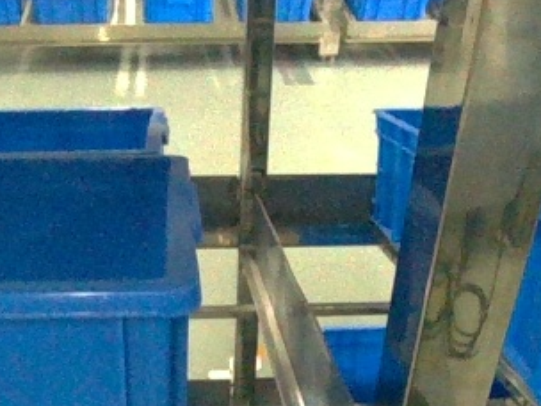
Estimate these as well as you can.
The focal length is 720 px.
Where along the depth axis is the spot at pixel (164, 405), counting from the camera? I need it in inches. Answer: Approx. 15.8 inches
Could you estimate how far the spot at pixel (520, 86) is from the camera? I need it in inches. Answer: Approx. 9.8 inches
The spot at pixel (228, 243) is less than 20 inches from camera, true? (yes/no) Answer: No
